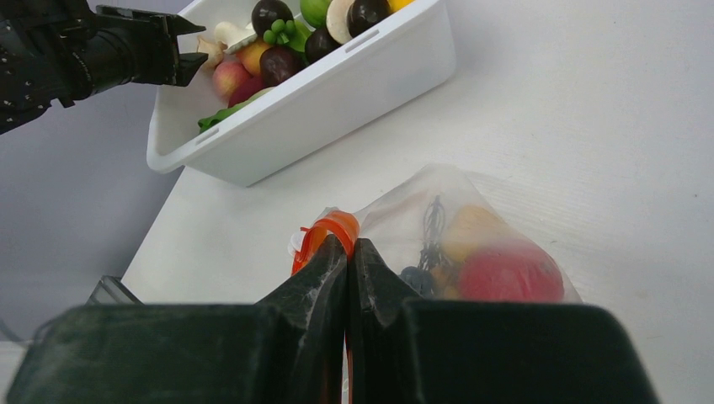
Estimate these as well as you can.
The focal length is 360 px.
> the depth at the spot at pixel (325, 288) (inches)?
3.6 in
> Compute the depth of the spot at pixel (103, 162) in camera coordinates. (Unit: inches)
24.3 in
> Estimate the camera's range to the spot at pixel (594, 261). (Unit: inches)
12.7 in
> Estimate how far the spot at pixel (325, 288) lies from the spot at pixel (595, 285) in the physical scene. (Unit: inches)
12.5 in
> Tell me the distance between the camera and the spot at pixel (428, 67). (Unit: inches)
16.8 in
> Which is nearer to us in this shot, the spot at pixel (647, 324) or the spot at pixel (503, 112)?
the spot at pixel (647, 324)
